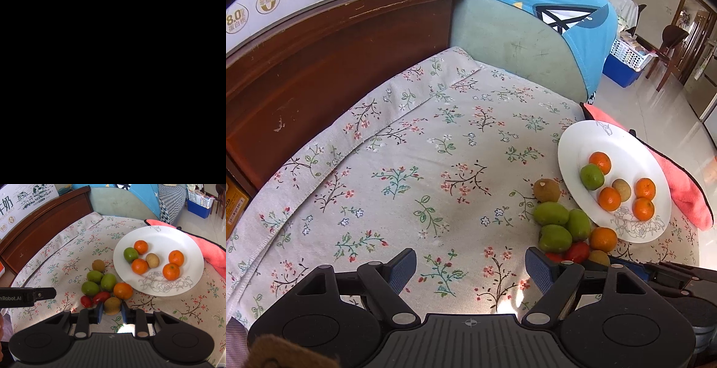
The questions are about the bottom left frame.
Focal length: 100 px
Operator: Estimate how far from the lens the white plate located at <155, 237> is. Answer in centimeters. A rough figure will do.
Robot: Around 24 cm
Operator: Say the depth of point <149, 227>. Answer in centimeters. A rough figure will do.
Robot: Around 25 cm
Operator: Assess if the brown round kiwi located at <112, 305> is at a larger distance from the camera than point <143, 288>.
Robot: Nope
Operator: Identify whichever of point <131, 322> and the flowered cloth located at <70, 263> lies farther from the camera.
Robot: The flowered cloth located at <70, 263>
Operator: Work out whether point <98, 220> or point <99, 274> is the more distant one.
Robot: Point <98, 220>
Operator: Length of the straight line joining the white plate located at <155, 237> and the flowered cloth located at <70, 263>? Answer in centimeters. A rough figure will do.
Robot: Around 24 cm
